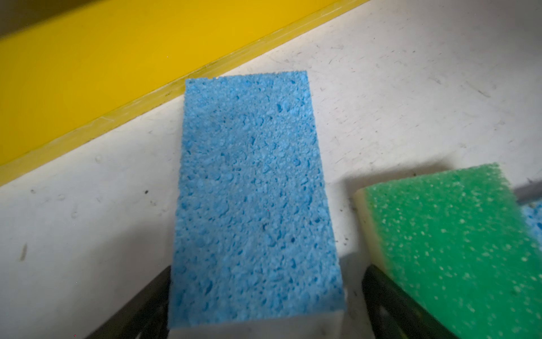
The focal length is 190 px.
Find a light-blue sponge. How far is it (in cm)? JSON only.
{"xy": [252, 191], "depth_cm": 9.9}
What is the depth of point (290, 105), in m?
0.118
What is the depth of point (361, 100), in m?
0.129
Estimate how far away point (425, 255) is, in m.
0.082
